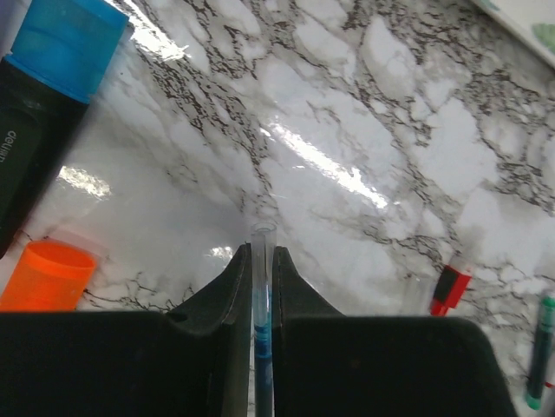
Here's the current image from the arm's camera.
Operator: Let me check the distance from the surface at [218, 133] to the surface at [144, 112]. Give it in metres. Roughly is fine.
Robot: 0.03 metres
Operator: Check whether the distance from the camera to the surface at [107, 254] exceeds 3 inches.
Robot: yes
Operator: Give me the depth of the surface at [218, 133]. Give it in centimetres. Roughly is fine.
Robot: 15 centimetres
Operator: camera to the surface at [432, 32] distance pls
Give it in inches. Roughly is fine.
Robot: 6 inches
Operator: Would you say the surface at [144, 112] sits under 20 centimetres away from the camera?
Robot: yes
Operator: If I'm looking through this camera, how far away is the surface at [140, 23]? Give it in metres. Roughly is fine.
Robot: 0.13 metres
